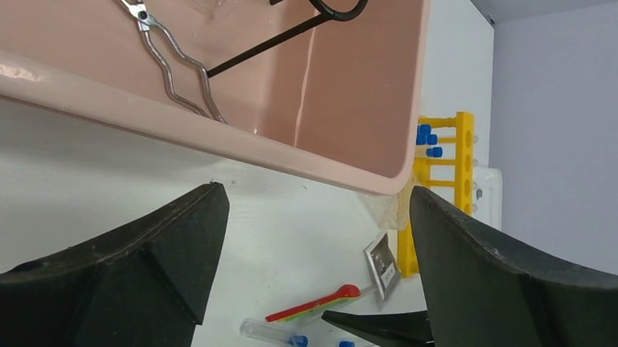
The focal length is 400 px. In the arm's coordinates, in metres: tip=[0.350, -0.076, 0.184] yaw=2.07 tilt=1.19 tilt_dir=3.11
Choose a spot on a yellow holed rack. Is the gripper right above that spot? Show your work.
Yellow holed rack: at (463, 121)
Where the gripper would land: (113, 179)
Gap right in the picture ≈ 0.387 m
Gap up in the picture ≈ 0.065 m
Picture right, in the arm's axes = (cos(yaw), sin(yaw)) = (cos(2.07), sin(2.07)) = (-0.479, 0.878)
Picture up, in the arm's axes = (-sin(yaw), cos(yaw)) = (-0.878, -0.479)
Move = gap right × picture right + gap up × picture up = 0.387 × (-0.479, 0.878) + 0.065 × (-0.878, -0.479) = (-0.242, 0.309) m
New position = tip + move = (0.350, -0.076) + (-0.242, 0.309) = (0.108, 0.233) m
Length of the move = √((-0.242)² + 0.309²) = 0.392 m
Lined up (within 0.02 m)? 0.392 ≥ 0.02, so no
